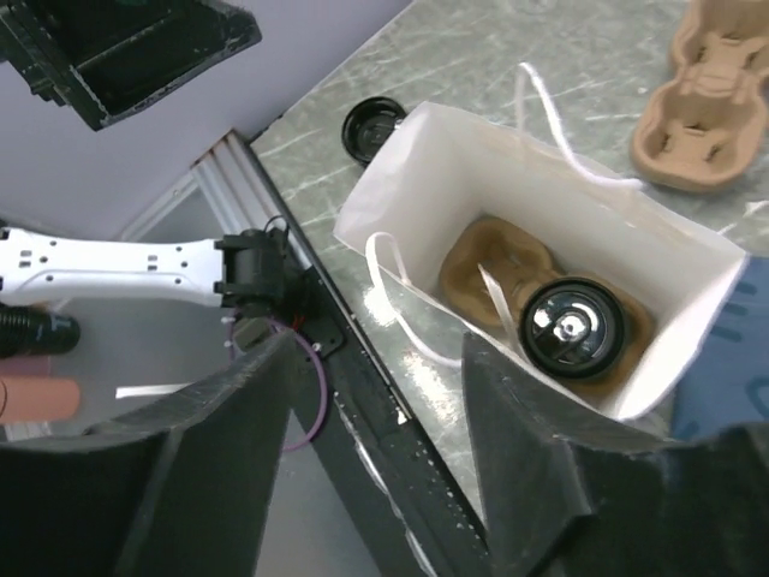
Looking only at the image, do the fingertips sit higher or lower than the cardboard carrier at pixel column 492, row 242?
In the image, the fingertips appear lower than the cardboard carrier at pixel column 492, row 242.

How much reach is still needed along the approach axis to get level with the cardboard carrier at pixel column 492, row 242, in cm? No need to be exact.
Looks like 29 cm.

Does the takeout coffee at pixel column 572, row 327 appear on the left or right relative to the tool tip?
Easy: right.

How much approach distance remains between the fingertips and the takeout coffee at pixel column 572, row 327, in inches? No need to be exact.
6 in forward.

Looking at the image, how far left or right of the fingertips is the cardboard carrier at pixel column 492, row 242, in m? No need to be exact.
Approximately 0.11 m to the right.

